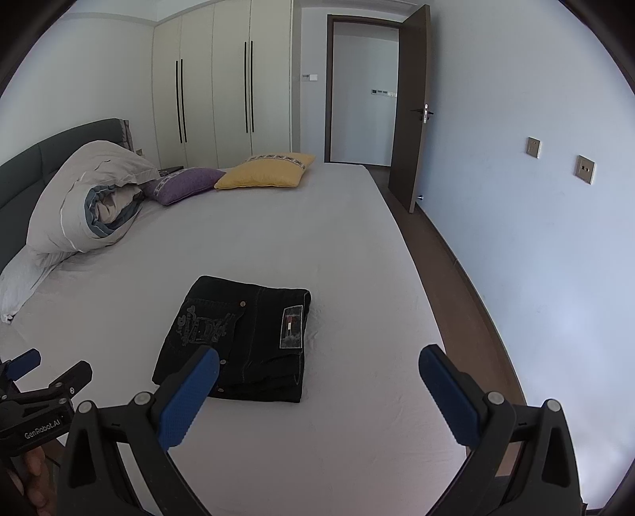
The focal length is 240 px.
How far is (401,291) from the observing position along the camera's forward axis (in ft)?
1.403

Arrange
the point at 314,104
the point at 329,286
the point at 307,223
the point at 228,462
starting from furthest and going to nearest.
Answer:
1. the point at 314,104
2. the point at 307,223
3. the point at 329,286
4. the point at 228,462

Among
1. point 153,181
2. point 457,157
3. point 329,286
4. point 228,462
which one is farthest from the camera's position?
point 457,157

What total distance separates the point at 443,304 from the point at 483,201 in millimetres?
721

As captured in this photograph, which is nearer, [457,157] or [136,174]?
[136,174]

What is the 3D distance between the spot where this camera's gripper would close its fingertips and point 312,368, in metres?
0.194

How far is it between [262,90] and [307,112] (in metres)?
0.889

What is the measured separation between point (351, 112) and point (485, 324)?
11.214ft

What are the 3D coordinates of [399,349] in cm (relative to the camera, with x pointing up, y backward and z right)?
(-10.6, -32.4, 11.5)

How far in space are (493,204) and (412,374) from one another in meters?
1.406

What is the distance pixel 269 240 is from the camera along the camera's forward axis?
615 millimetres

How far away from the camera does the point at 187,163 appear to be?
8.299ft

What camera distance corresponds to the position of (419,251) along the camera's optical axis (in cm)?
185.0

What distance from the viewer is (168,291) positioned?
18.48 inches

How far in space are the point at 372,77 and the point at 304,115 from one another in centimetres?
133.6

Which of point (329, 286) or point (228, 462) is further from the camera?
point (329, 286)

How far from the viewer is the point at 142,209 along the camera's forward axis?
3.328ft

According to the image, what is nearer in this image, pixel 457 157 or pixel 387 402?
pixel 387 402

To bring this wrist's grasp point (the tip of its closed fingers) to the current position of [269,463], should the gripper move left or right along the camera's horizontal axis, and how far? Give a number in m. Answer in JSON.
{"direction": "left", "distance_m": 0.053}

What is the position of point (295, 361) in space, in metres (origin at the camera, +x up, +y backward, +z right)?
(-0.103, -0.277, -0.027)

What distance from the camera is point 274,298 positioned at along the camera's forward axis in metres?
0.364

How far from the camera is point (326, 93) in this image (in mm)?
2685

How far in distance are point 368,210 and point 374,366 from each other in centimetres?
58.9

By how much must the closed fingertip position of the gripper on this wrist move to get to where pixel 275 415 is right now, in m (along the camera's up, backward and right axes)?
(-0.127, -0.118, -0.051)

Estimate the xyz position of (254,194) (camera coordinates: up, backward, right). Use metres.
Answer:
(0.341, -0.977, -0.270)

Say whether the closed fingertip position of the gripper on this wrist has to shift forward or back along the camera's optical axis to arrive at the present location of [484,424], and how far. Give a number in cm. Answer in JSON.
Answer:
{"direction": "back", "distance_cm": 7.6}

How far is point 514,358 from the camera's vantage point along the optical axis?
889mm
